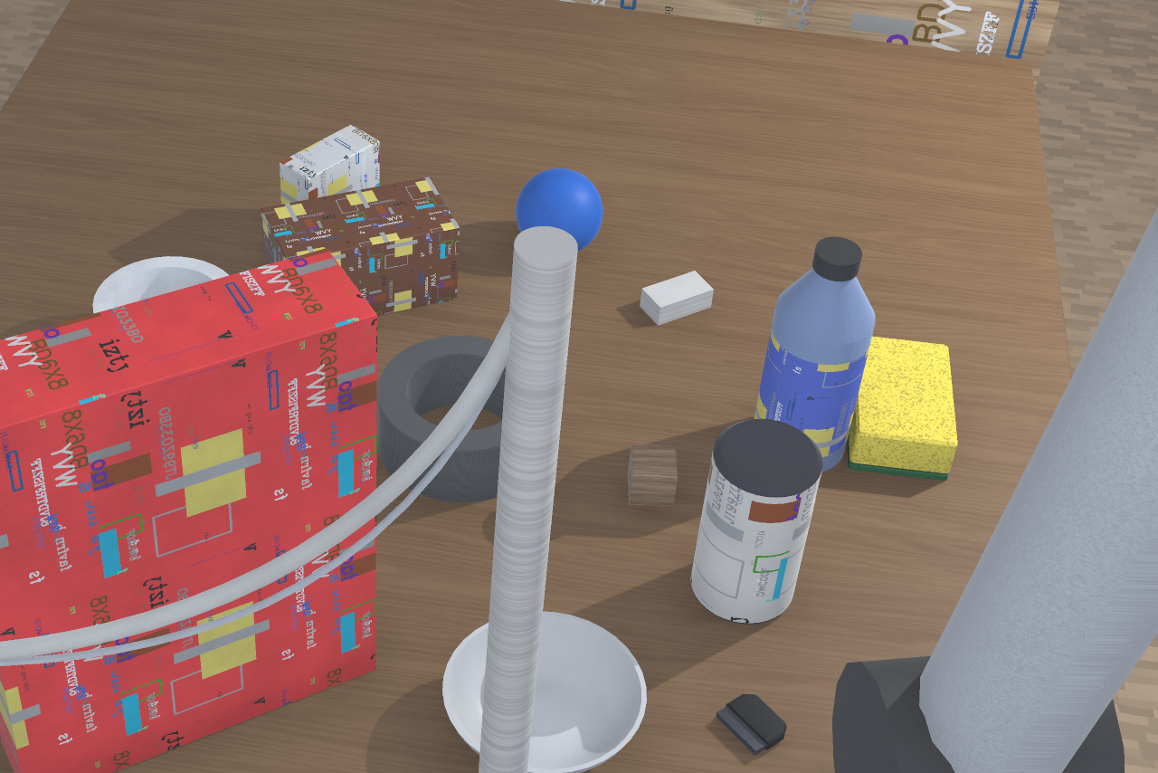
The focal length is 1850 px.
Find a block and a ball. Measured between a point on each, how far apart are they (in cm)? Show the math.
Block: at (676, 298), depth ≈ 137.1 cm
Ball: at (561, 205), depth ≈ 137.8 cm
Difference across the image ≈ 11.0 cm
Depth difference = 137.8 − 137.1 = 0.7 cm
Total distance = √(difference across the image² + depth difference²) = √(11.0² + 0.7²) = 11.0 cm
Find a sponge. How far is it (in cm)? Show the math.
Pixel: (904, 411)
Opposite edges: (856, 402), (954, 413)
Size in the image = √((954 − 856)² + (413 − 402)²) = 99 px
Physical size ≈ 6.8 cm
Distance = focal length × physical size ÷ size in the image = 1850 × 6.8 ÷ 99 = 127.1 cm
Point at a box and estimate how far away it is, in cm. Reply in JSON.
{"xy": [374, 241], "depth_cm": 131.2}
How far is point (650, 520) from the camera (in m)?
1.22
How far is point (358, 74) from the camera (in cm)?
159.2
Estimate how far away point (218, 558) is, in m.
0.98
